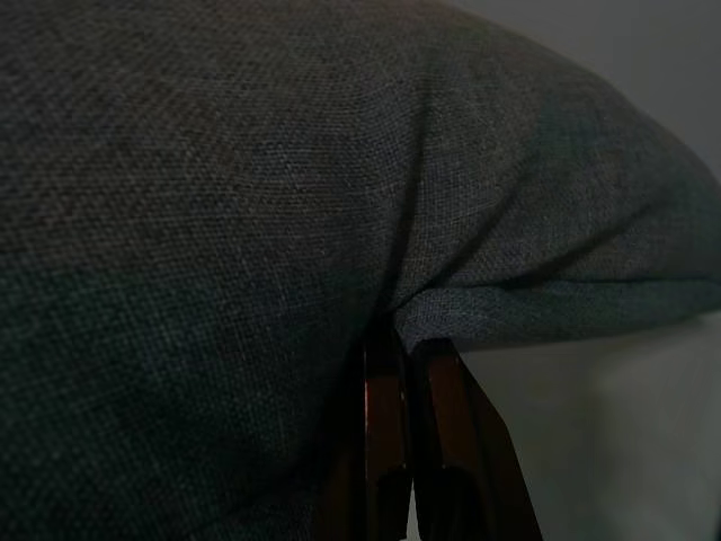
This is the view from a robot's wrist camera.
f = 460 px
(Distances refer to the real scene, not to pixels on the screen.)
Tell me how far it is between pixel (359, 200) and pixel (597, 103). Reply in plain English.
approx 7.1cm

Is pixel (567, 152) out past 4.7cm from the camera? Write 1 for yes and 0 for no.
1

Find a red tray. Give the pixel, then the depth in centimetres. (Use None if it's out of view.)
None

